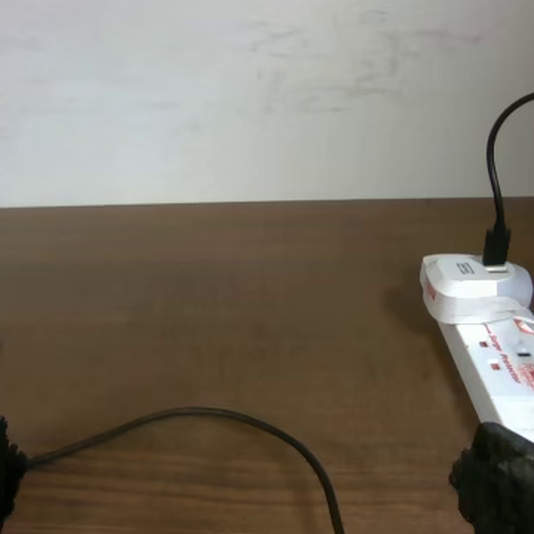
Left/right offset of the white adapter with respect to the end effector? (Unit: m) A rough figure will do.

Right 0.17 m.

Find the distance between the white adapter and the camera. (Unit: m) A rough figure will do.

0.29 m.

